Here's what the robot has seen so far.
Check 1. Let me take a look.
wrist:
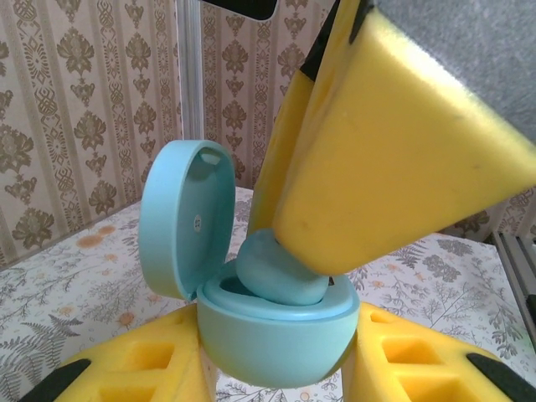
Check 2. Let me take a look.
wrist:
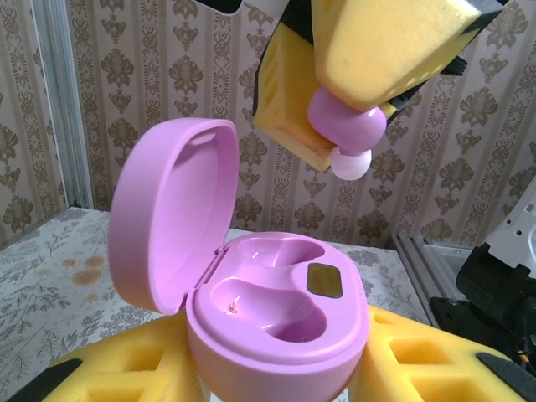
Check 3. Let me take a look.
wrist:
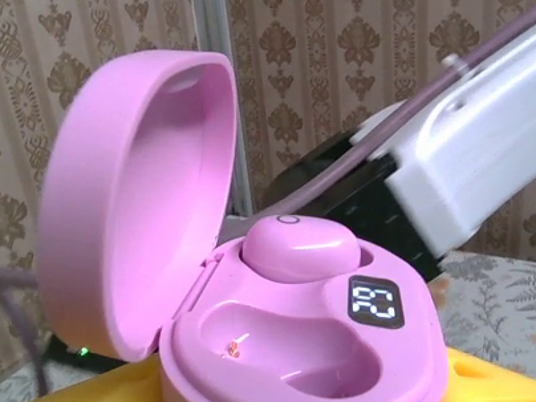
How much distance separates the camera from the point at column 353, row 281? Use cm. ~8.4 centimeters
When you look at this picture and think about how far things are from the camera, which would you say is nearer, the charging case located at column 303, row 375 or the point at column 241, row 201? the charging case located at column 303, row 375
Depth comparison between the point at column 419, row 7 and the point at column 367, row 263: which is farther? the point at column 419, row 7
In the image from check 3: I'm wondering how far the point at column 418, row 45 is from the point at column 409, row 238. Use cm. ~58.1 centimeters
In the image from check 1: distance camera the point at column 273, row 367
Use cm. ~6.3 centimeters
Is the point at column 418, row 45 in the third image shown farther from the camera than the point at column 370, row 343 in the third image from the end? yes
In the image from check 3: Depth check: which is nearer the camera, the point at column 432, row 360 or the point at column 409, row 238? the point at column 432, row 360
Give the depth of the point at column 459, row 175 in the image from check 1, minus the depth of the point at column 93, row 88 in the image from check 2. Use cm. -62.5 centimeters
